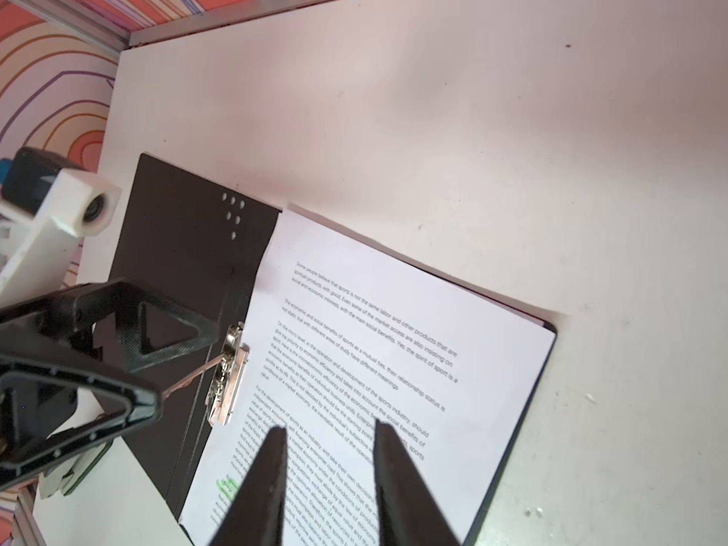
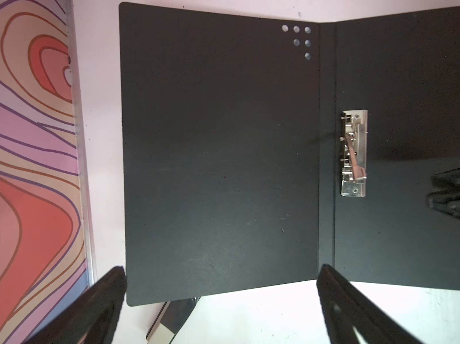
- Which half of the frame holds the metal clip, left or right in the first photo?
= left
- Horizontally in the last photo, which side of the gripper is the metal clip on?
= right
